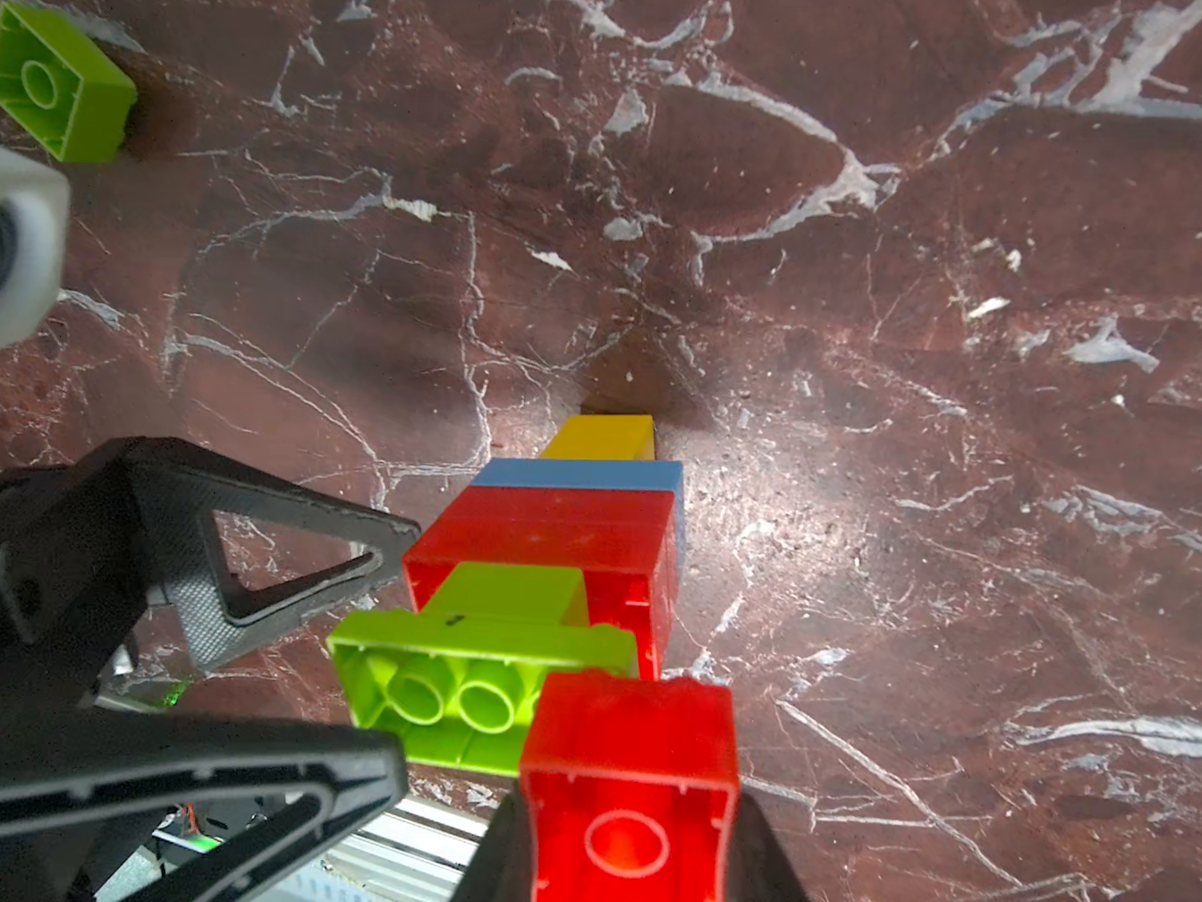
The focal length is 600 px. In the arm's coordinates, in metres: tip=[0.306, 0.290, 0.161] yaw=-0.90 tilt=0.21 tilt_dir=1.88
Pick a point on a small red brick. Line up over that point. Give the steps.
Small red brick: at (630, 770)
Spot straight below the gripper: (629, 821)
Offset right in the image: about 0.001 m
Offset up in the image: about 0.014 m
Image right, in the arm's axes = (cos(yaw), sin(yaw)) = (cos(-0.90), sin(-0.90)) = (0.622, -0.783)
Image up, in the arm's axes = (-sin(yaw), cos(yaw)) = (0.783, 0.622)
Move = offset right * image right + offset up * image up = 0.001 * (0.622, -0.783) + 0.014 * (0.783, 0.622) = (0.012, 0.008) m
Target = tip + move = (0.306, 0.290) + (0.012, 0.008) = (0.318, 0.298) m
Distance to move = sqrt(0.012^2 + 0.008^2) = 0.014 m
Lined up before moving (within 0.02 m)? 0.014 < 0.02, so yes
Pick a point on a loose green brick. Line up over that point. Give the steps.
Loose green brick: at (57, 80)
Spot straight below the gripper: (629, 821)
Offset right in the image: about -0.224 m
Offset up in the image: about 0.122 m
Image right, in the arm's axes = (cos(yaw), sin(yaw)) = (cos(-0.90), sin(-0.90)) = (0.622, -0.783)
Image up, in the arm's axes = (-sin(yaw), cos(yaw)) = (0.783, 0.622)
Move = offset right * image right + offset up * image up = -0.224 * (0.622, -0.783) + 0.122 * (0.783, 0.622) = (-0.044, 0.251) m
Target = tip + move = (0.306, 0.290) + (-0.044, 0.251) = (0.262, 0.541) m
Distance to move = sqrt((-0.044)^2 + 0.251^2) = 0.255 m
Lined up before moving (within 0.02 m)? 0.255 >= 0.02, so no
